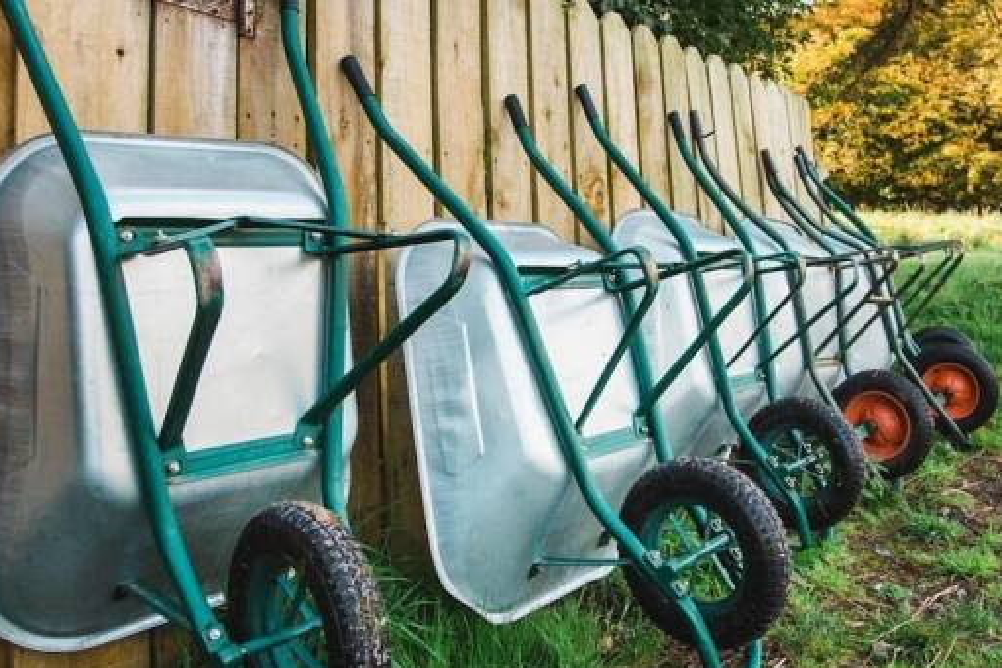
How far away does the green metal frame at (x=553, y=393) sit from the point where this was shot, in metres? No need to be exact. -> 2.3
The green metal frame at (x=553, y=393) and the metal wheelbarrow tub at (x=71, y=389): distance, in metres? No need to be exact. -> 0.9
